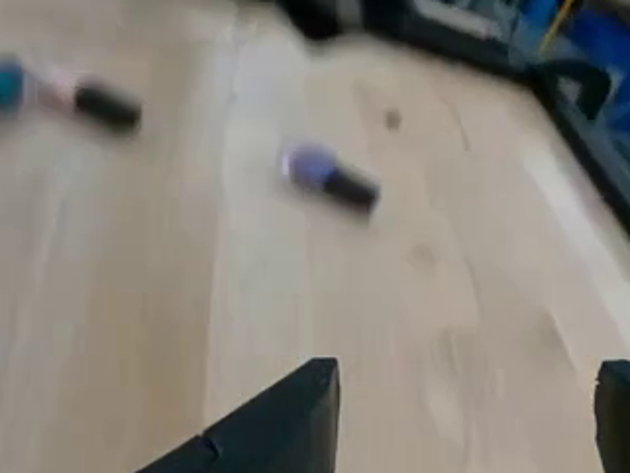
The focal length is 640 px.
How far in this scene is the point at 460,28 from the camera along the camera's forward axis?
2.161 feet

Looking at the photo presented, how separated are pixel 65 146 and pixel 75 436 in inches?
6.59

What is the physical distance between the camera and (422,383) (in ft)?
0.91

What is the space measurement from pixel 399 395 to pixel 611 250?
0.25 metres

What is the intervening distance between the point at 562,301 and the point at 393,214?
0.11 metres

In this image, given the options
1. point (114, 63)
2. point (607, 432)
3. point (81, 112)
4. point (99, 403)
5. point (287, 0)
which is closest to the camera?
point (607, 432)

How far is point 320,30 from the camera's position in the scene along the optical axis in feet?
0.86

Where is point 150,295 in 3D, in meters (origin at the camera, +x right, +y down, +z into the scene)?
(-0.066, 0.025, 0.271)

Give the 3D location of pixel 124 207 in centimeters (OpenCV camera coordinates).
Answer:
(-8.6, -1.3, 31.0)

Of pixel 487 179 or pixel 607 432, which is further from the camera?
pixel 487 179

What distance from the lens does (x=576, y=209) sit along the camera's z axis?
0.47m

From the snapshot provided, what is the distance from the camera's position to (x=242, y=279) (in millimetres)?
295

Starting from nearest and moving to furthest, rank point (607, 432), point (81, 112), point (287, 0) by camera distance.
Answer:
1. point (607, 432)
2. point (287, 0)
3. point (81, 112)

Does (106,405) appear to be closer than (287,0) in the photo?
Yes

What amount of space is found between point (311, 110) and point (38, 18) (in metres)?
0.17

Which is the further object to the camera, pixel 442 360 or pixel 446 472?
pixel 442 360

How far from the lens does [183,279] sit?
284 millimetres

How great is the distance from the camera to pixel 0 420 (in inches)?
8.31

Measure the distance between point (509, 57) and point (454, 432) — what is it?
47.9 centimetres

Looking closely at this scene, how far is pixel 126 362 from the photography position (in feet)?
0.79

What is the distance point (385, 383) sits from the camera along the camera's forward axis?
0.884 feet

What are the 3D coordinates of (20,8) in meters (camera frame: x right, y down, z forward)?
(-0.178, -0.139, 0.425)

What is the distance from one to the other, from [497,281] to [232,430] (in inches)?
11.88
